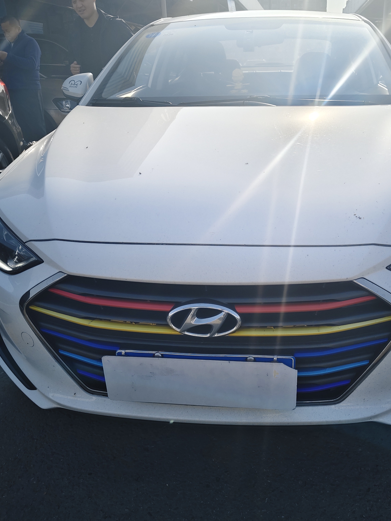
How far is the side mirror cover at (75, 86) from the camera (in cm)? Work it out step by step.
Edges: (62, 84), (91, 84)
Physical size ≈ 16.0 cm
Size in pixels = 91 - 62 = 29 px
Focal length ≈ 460 px
Depth = focal length * physical size / size in pixels = 460 * 16.0 / 29 = 253.8 cm
